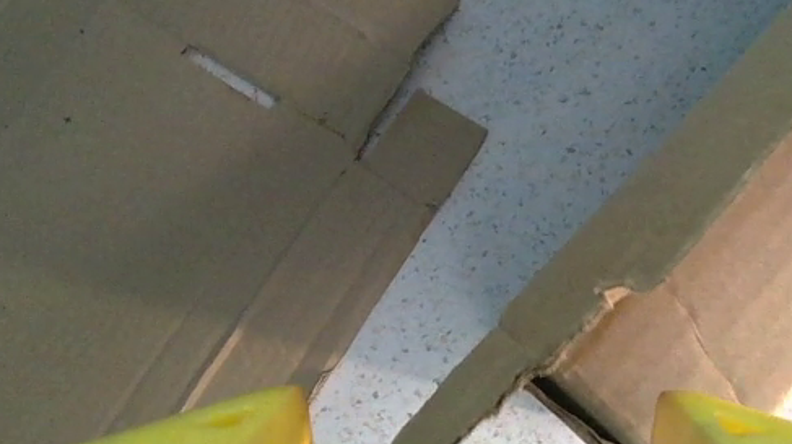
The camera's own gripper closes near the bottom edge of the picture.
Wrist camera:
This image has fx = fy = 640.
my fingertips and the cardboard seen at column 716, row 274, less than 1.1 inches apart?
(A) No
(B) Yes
A
